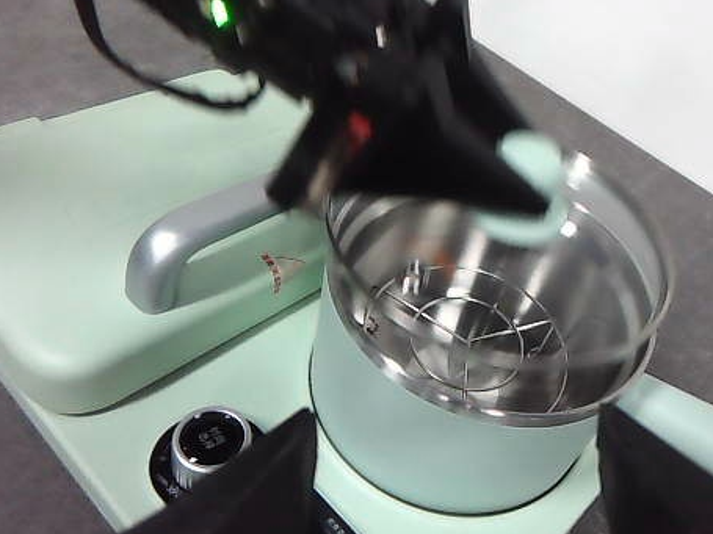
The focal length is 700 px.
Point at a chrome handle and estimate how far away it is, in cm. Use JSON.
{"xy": [226, 212], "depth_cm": 32.9}
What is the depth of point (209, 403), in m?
0.341
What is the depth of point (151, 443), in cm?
31.9
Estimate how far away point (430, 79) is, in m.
0.250
